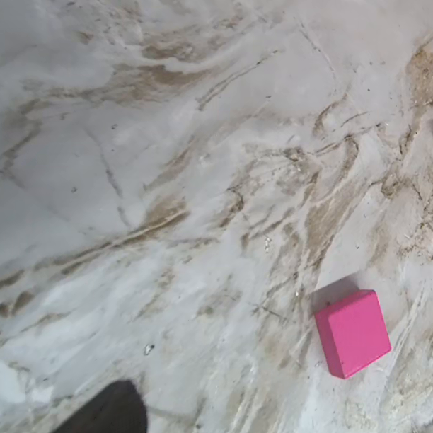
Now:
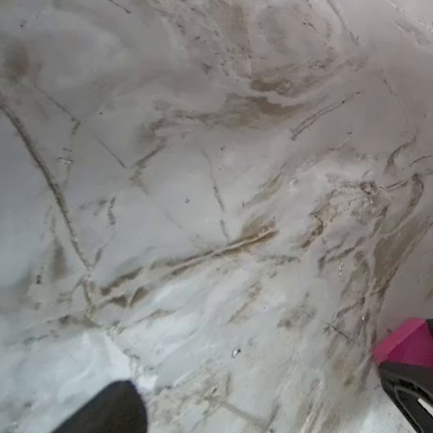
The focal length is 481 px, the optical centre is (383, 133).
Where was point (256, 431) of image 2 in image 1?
[180, 429]
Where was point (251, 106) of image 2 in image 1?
[145, 77]
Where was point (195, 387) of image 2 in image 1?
hidden
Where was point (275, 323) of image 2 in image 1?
[194, 312]
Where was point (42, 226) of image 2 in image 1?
out of view
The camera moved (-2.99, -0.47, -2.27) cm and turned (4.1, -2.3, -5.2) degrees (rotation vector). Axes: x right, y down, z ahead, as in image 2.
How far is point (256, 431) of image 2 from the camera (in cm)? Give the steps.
Same point in image 1: (180, 429)
Lens distortion: small, but non-square pixels can throw off triangulation
Estimated depth ≈ 21.9 cm
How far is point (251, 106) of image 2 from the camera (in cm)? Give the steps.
Same point in image 1: (145, 77)
Lens distortion: small
Corrected for the turn = (145, 77) rotated by (-4.1, 2.3, 5.2) degrees = (174, 92)
Shift in x = 174 − 251 = -77 px
Pixels from centre = 174 − 383 = -209 px
Depth = (focal length × move right − pixels from centre × move ahead) / shift = (481 × (-2.99) − (-209) × (-2.27)) / (-77) = (-1438.19 − 474.43) / (-77) = -1912.62 / (-77) = 24.8 cm
